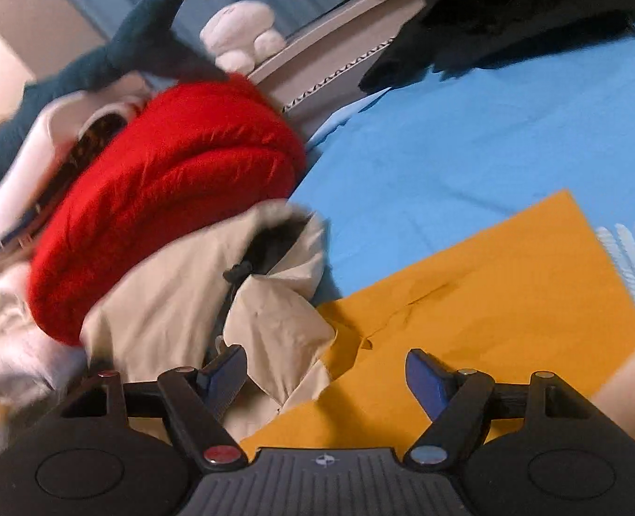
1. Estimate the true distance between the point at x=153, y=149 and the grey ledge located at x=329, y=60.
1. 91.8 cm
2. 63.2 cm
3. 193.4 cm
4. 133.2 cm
2
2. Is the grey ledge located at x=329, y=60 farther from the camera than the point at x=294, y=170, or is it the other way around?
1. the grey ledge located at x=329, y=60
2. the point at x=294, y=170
1
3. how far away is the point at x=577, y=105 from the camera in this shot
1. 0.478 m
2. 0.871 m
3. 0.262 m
3
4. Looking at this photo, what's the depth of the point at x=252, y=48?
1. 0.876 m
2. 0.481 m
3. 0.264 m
1
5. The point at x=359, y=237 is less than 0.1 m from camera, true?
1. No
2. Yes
1
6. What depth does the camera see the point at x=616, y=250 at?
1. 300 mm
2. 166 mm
2
